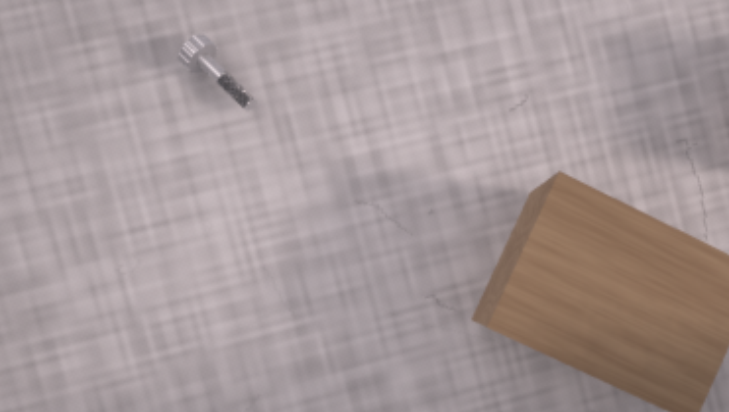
I'm checking: the block at column 617, row 295 further than 280 mm from the camera? True or false?
Answer:
False.
Report the depth value at the bolt at column 205, row 61. Report lengths in millimeters.
Answer:
164 mm.
camera to the spot at column 374, row 318 distance pls
Report lengths in millimeters.
Answer:
159 mm.
Find the distance between the block at column 617, row 295 and the bolt at column 205, row 61. Report lengths in millimeters.
Answer:
117 mm.
